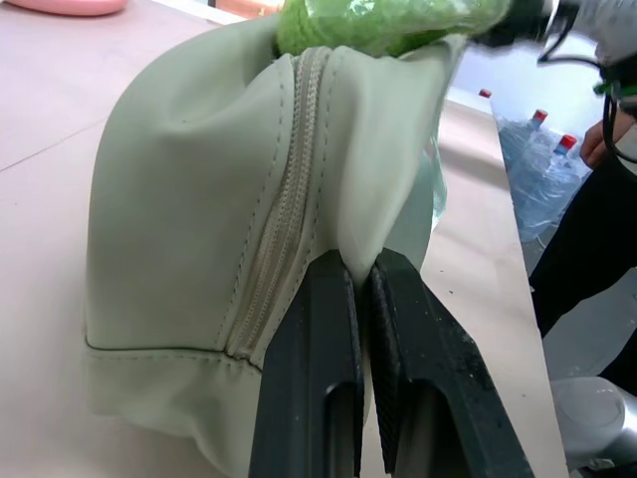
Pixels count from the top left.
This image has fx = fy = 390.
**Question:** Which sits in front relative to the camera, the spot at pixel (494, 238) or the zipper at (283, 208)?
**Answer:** The zipper at (283, 208).

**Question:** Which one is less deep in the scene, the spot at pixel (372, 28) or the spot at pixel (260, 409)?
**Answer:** The spot at pixel (260, 409).

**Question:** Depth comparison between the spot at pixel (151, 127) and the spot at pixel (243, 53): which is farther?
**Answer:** The spot at pixel (243, 53).

